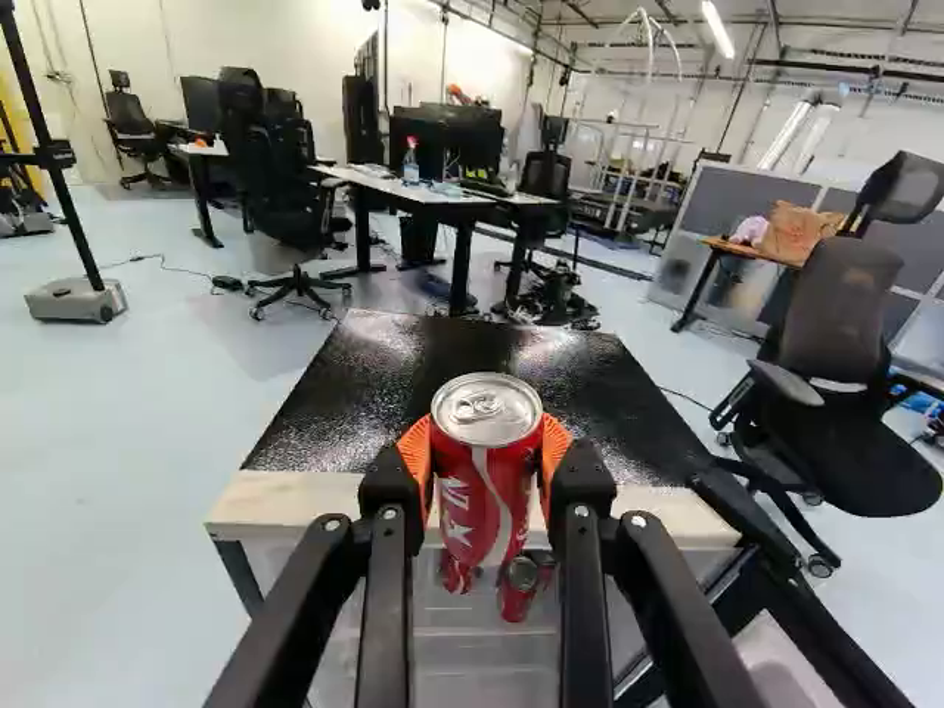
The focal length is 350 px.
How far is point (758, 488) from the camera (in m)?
1.296
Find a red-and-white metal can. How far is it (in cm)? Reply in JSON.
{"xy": [487, 413], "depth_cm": 17.7}
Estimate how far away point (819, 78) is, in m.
5.103
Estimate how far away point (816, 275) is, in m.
1.076
